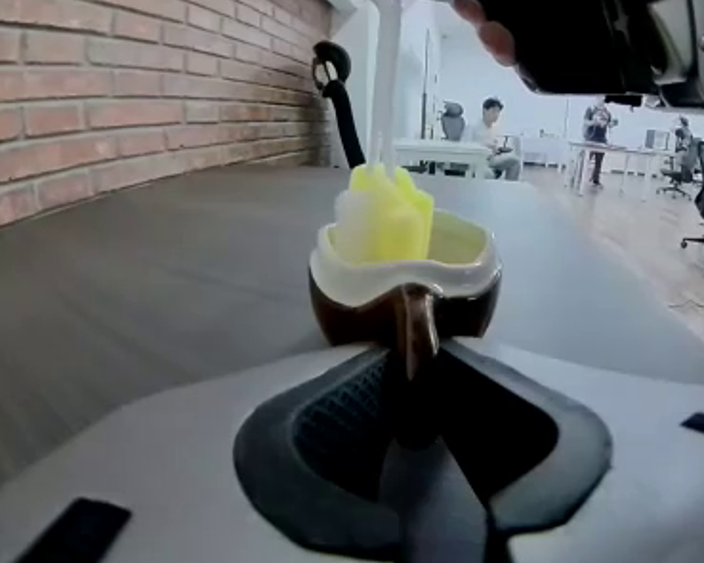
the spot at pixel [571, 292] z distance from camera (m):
0.190
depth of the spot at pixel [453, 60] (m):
3.429
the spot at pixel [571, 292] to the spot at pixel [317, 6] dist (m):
1.385
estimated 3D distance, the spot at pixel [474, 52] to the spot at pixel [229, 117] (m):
4.616
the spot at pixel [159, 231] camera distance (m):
0.327
